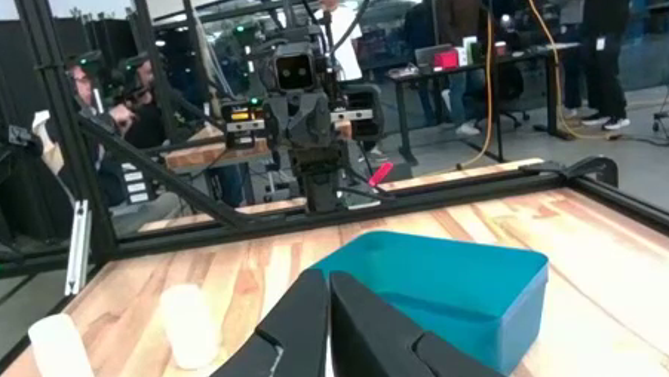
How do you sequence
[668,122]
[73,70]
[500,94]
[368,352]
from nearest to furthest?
[368,352]
[73,70]
[668,122]
[500,94]

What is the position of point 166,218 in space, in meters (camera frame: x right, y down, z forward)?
(-0.312, 0.056, 0.873)

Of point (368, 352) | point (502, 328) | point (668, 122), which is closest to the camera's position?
point (368, 352)

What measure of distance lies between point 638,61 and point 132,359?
5452 millimetres

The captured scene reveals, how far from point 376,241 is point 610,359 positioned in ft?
0.751

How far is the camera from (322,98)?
55.6cm

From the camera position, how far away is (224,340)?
47.2 cm

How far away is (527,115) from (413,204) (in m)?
4.898

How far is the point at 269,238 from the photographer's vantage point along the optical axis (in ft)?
2.432

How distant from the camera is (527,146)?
437.6 cm

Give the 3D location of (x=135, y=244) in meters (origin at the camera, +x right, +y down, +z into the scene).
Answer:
(-0.327, 0.091, 0.765)

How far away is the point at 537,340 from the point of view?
1.336 feet

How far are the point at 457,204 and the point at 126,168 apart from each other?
551 mm

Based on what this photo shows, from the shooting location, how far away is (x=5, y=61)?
3.136m

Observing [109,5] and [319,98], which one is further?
[109,5]

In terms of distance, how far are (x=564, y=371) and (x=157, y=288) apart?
0.476m

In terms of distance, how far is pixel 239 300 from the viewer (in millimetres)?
552

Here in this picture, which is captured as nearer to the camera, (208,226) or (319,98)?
(319,98)

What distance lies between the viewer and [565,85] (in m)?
4.632

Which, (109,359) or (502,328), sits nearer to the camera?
(502,328)

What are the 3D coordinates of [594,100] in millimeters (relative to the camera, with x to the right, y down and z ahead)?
(2201, -746, 4370)

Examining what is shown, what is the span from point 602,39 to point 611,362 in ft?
13.961

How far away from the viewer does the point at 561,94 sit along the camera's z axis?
15.278ft
